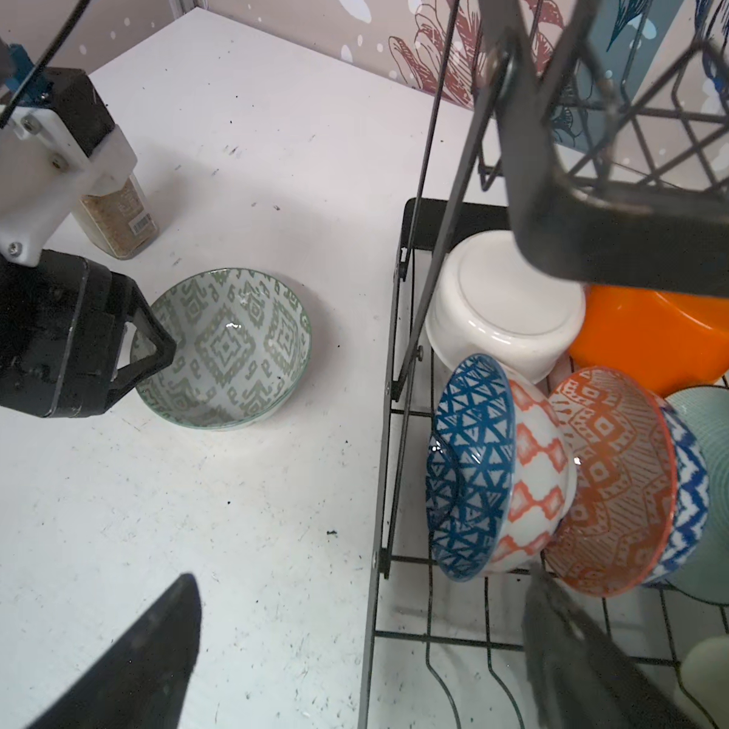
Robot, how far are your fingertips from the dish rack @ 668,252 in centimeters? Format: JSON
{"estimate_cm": 9.0}
